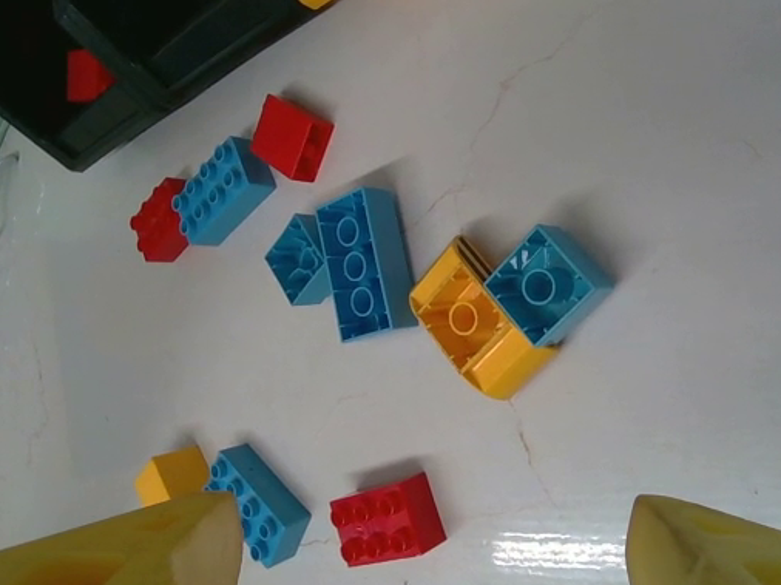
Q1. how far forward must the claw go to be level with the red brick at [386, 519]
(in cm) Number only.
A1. 12.8

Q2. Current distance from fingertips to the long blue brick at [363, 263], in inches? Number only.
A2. 7.1

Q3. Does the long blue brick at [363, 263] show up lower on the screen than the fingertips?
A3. No.

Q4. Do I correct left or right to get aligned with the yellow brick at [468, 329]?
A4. right

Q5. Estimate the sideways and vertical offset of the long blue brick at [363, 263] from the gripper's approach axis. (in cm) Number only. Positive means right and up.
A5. (-3.0, -3.0)

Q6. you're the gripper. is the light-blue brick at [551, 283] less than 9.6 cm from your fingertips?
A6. No.

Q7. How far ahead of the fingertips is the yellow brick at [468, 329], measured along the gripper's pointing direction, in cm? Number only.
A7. 13.7

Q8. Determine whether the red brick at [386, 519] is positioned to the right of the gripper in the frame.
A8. No.

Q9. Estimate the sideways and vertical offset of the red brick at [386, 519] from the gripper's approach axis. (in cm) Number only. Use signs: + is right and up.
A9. (-2.0, -13.3)

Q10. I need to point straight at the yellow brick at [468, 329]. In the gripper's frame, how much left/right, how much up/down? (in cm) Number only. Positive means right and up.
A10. (1.4, -4.2)

